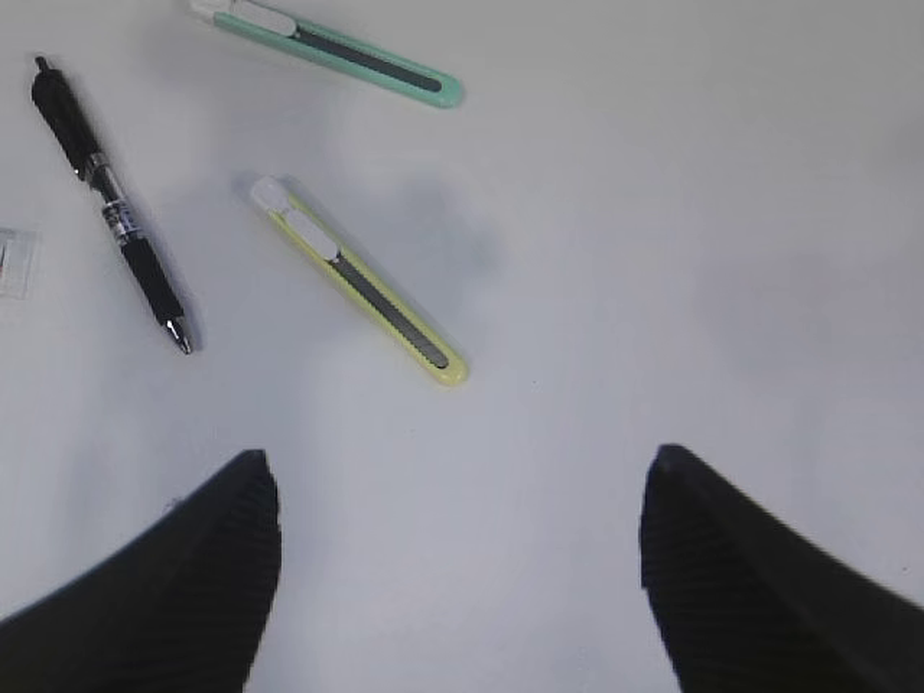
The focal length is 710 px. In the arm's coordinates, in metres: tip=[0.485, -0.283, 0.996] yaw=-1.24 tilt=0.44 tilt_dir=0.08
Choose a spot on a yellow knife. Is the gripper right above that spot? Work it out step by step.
Yellow knife: at (363, 282)
Where the gripper would land: (398, 373)
Gap right in the picture ~ -0.016 m
Gap up in the picture ~ 0.043 m
Picture right, in the arm's axes = (cos(yaw), sin(yaw)) = (cos(-1.24), sin(-1.24)) = (0.325, -0.946)
Picture up, in the arm's axes = (-sin(yaw), cos(yaw)) = (0.946, 0.325)
Move = gap right * picture right + gap up * picture up = -0.016 * (0.325, -0.946) + 0.043 * (0.946, 0.325) = (0.035, 0.029) m
Goal = tip + move = (0.485, -0.283) + (0.035, 0.029) = (0.520, -0.254) m
Distance to move = sqrt(0.035**2 + 0.029**2) = 0.045 m
Lined up (within 0.02 m)? 0.045 >= 0.02, so no
